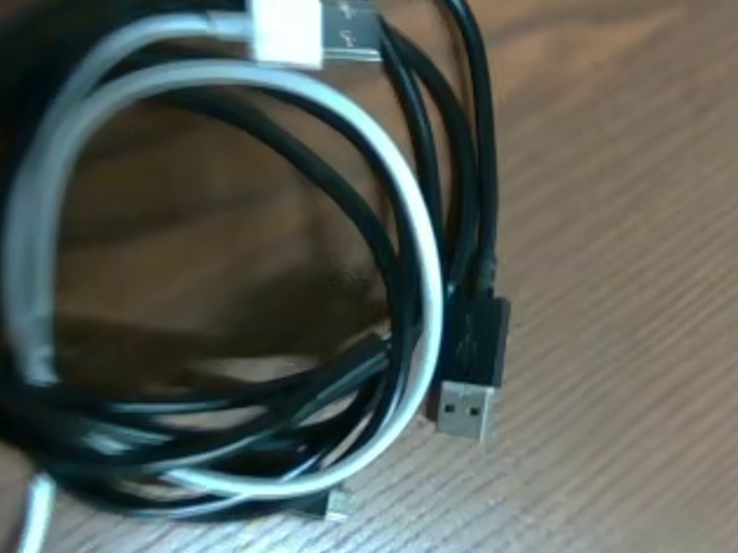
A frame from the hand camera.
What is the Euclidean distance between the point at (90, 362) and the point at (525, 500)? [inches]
Best guess: 4.2 in.
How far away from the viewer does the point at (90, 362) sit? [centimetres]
I'd estimate 16.0 cm.
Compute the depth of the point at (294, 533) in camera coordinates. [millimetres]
The camera is 169 mm from the point at (294, 533).
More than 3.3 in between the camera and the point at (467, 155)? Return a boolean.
true
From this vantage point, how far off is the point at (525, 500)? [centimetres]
18.5 cm or so.
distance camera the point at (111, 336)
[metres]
0.161 m or so.
